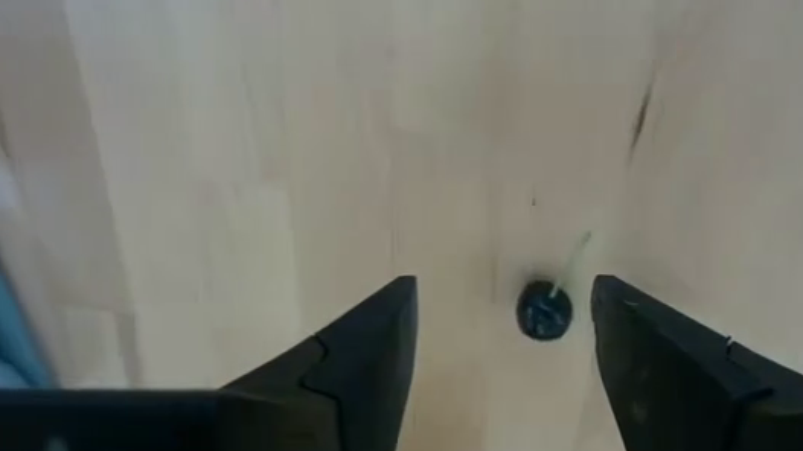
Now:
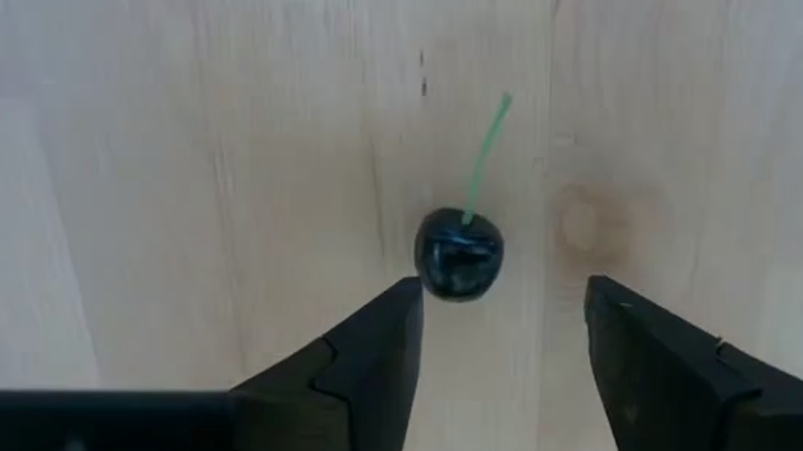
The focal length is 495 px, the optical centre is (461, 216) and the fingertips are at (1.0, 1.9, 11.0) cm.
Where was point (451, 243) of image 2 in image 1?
[540, 308]
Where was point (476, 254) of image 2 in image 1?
[555, 316]
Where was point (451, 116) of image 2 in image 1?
[551, 227]
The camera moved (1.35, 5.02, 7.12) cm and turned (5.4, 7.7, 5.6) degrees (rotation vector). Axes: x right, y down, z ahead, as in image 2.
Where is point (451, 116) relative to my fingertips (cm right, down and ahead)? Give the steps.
In image 1: (551, 227)
Lens distortion: small
Without the rotation = (551, 227) rotated by (-5.4, -7.7, -5.6) degrees = (487, 268)
Parallax in y = 268 − 116 = 152 px
Pixels from centre = 268 − 216 = 52 px
Depth = (focal length × move down − pixels from centre × move ahead) ÷ parallax = (495 × 5.02 − 52 × 7.12) ÷ 152 = (2484.9 − 370.24) ÷ 152 = 2114.66 ÷ 152 = 13.9 cm
Right of the camera = (x − centre x) × depth ÷ focal length = (451 − 461) × 13.9 ÷ 495 = -0.3 cm
Down from the camera = (y − centre y) × depth ÷ focal length = (116 − 216) × 13.9 ÷ 495 = -2.8 cm
From the fingertips = (right, down, depth) − fingertips = (-0.3, -2.8, 13.9) − (1.0, 1.9, 11.0) = (-1.3, -4.7, 2.9) cm
If I closed now, would that point be between the fingertips? no
